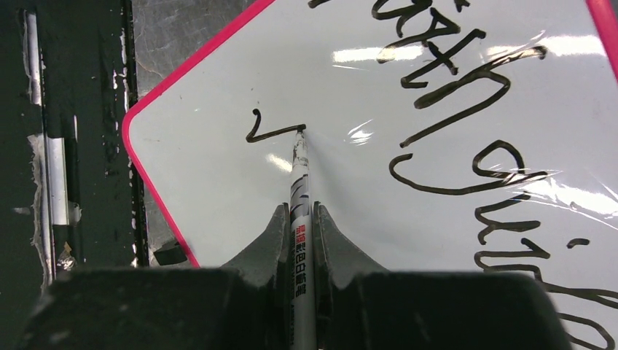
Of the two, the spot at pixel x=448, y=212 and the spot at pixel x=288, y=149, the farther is the spot at pixel x=288, y=149.
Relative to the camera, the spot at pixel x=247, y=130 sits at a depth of 19.7 cm.
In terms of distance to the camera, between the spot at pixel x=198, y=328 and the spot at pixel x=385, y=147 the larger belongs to the spot at pixel x=385, y=147.
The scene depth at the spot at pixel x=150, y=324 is 3.1 cm.
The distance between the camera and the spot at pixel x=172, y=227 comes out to 25.0 cm.
